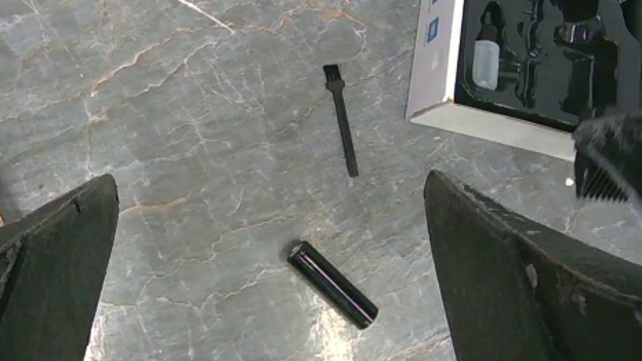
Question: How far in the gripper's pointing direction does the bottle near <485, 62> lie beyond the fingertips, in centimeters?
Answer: 17.2

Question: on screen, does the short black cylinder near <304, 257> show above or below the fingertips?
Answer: below

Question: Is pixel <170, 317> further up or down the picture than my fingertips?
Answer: down

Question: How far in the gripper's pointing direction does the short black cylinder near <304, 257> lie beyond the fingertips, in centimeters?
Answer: 7.1

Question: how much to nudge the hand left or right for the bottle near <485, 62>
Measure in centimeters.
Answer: 13.8 right

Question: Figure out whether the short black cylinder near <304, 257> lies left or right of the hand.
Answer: right

